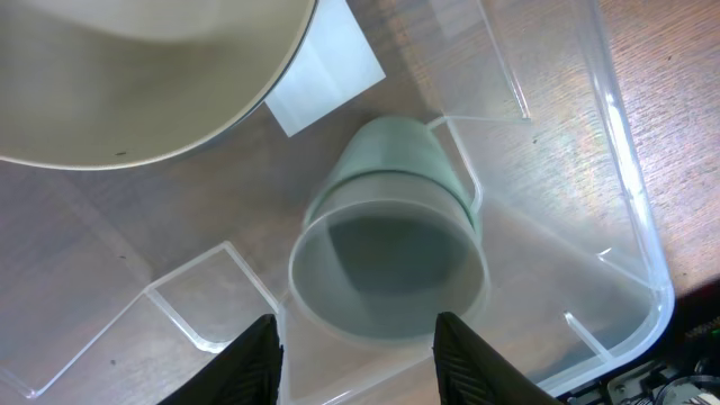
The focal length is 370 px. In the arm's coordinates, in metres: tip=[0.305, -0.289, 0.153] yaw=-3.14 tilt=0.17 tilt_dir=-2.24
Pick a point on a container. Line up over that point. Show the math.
Container: pixel (498, 65)
Going straight down, the gripper lands at: (335, 178)
Error right in the image ≈ 0.107 m
Error up in the image ≈ 0.073 m
Image right, in the arm's axes = (cos(yaw), sin(yaw)) = (cos(-3.14), sin(-3.14)) = (-1.000, -0.002)
Image up, in the arm's axes = (-sin(yaw), cos(yaw)) = (0.002, -1.000)
Move = error right × image right + error up × image up = 0.107 × (-1.000, -0.002) + 0.073 × (0.002, -1.000) = (-0.107, -0.073) m
Target = tip + move = (0.305, -0.289) + (-0.107, -0.073) = (0.198, -0.362) m
Distance to move = √((-0.107)² + (-0.073)²) = 0.130 m
Lined up before moving (within 0.02 m)? 0.130 ≥ 0.02, so no
